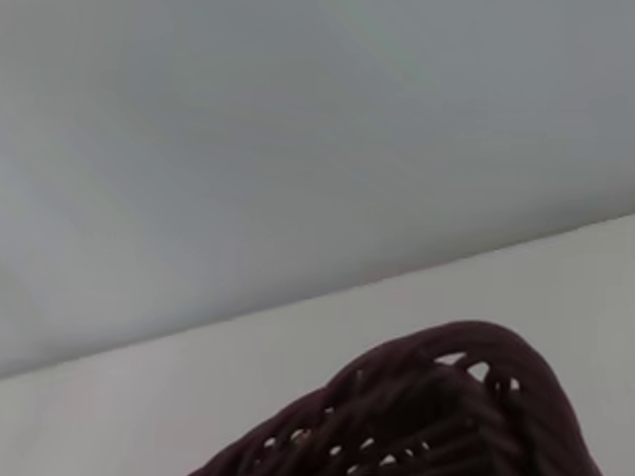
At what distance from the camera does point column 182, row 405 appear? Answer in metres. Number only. 0.583
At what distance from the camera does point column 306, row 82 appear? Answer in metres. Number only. 0.483
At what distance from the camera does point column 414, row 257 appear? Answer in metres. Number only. 0.558
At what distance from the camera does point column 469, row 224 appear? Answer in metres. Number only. 0.533
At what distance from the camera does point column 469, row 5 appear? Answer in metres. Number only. 0.433
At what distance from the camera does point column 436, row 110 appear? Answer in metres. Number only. 0.481
